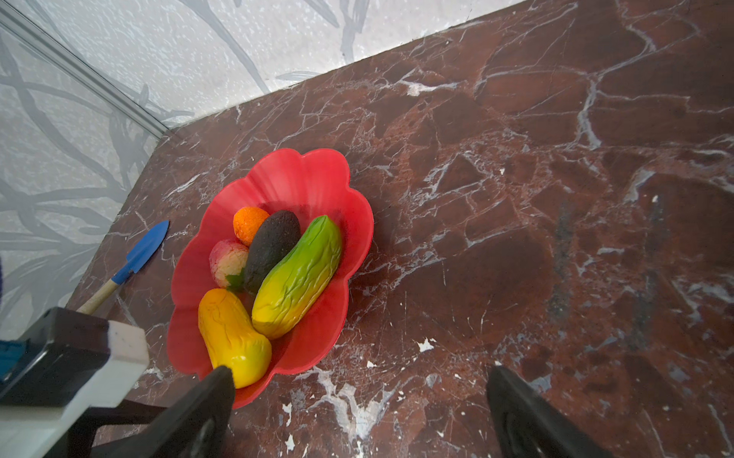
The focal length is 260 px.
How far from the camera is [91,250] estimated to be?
24.02 inches

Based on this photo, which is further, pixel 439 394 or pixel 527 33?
pixel 527 33

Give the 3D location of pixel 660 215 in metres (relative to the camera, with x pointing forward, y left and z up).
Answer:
(0.183, -0.215, 0.010)

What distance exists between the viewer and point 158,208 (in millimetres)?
515

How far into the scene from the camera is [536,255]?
0.205 metres

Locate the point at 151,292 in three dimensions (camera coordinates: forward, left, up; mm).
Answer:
(406, 322, -92)

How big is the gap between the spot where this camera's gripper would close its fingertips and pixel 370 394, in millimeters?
143

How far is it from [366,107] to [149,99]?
0.616m

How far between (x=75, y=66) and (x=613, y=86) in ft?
3.091

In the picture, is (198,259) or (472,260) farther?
(198,259)

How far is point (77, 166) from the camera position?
59.3cm

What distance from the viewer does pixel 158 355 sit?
34.2 centimetres

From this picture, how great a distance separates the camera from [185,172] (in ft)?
1.735

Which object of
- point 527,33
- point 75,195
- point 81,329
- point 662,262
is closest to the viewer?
point 81,329

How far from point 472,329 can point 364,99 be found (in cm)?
31.9

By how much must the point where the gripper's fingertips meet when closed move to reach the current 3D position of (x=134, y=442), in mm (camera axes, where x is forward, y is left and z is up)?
(-32, 53, 2)

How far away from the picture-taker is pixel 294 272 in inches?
9.44

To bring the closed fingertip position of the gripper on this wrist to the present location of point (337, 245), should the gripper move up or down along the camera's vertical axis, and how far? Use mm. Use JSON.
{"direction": "up", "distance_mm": 36}

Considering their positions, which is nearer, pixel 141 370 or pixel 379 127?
pixel 141 370

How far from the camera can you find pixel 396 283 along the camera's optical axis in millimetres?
244

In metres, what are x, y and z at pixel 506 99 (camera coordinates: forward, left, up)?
(0.276, -0.160, 0.131)

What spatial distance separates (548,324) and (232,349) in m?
0.241

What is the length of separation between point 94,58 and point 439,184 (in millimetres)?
786

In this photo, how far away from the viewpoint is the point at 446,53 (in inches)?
13.57

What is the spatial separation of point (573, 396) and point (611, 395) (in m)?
0.019

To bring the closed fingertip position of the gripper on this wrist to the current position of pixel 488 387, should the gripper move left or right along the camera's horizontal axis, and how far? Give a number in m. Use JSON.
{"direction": "right", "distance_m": 0.049}

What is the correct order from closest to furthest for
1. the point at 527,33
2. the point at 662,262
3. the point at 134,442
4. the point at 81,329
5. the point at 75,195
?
1. the point at 134,442
2. the point at 81,329
3. the point at 662,262
4. the point at 527,33
5. the point at 75,195
